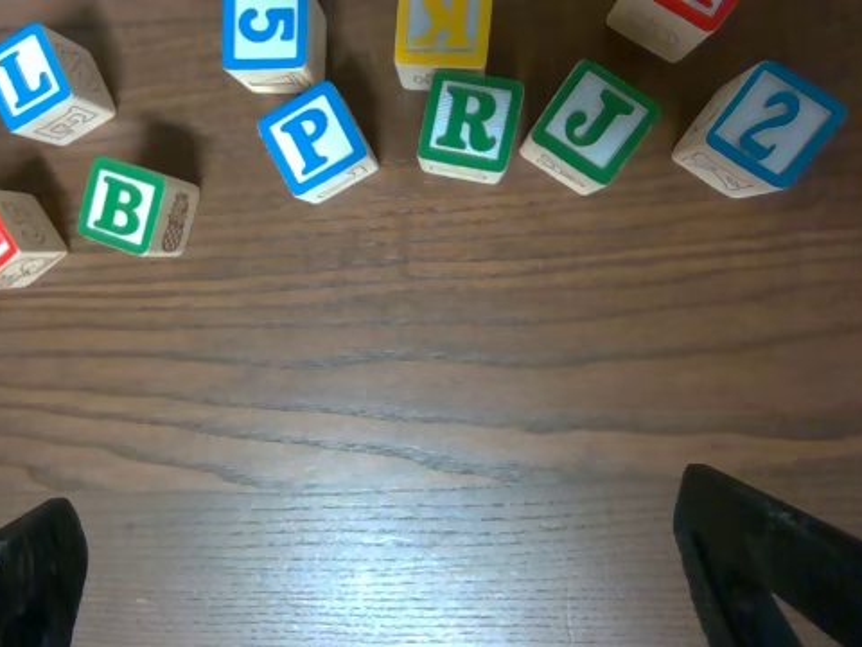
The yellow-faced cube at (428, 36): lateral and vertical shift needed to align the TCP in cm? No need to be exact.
2 cm right, then 8 cm up.

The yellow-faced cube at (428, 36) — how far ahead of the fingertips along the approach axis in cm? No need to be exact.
14 cm.

